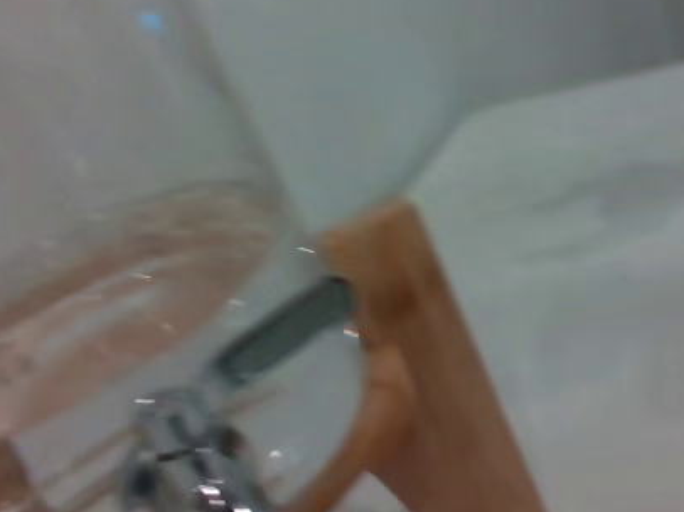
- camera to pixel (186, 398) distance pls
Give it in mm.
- Approximately 220 millimeters
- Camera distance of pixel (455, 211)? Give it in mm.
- Approximately 666 millimeters
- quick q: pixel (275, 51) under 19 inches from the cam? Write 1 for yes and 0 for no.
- 0
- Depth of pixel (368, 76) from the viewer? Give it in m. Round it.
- Approximately 0.74 meters
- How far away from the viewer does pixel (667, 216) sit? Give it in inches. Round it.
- Approximately 21 inches
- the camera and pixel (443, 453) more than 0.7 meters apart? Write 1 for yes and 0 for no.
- 0
